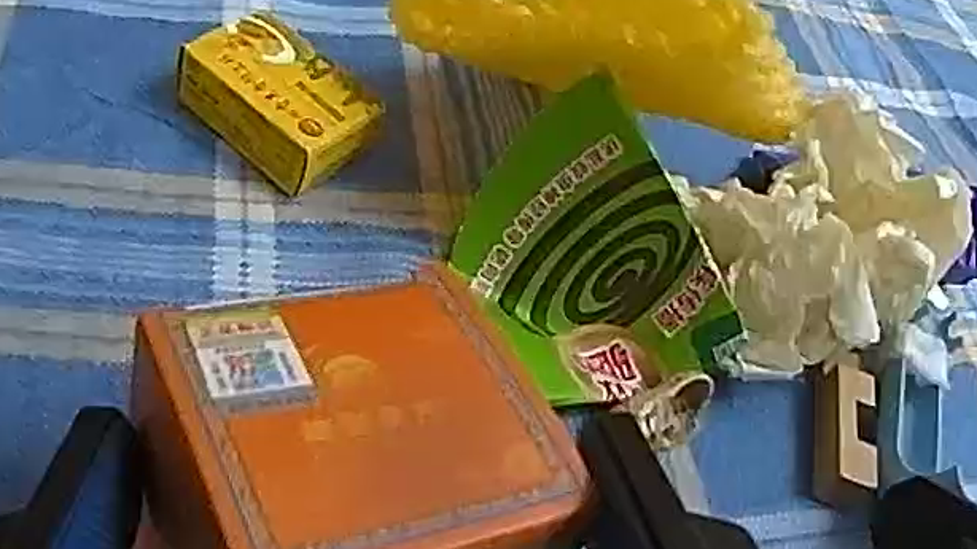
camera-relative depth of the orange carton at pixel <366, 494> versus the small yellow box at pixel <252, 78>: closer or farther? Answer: closer
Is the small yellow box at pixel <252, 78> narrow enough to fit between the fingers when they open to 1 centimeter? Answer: no
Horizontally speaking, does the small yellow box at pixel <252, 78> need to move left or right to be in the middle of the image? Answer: right
